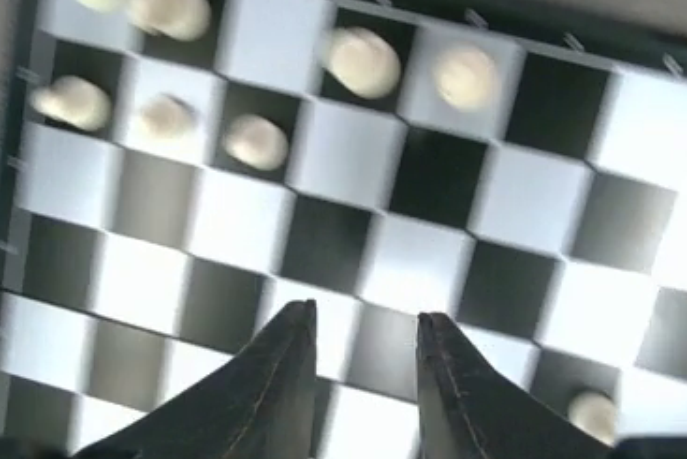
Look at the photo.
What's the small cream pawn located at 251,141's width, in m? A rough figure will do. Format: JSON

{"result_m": 0.02}

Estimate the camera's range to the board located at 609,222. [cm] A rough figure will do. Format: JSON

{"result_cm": 24}

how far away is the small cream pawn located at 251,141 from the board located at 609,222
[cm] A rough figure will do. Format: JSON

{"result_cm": 12}

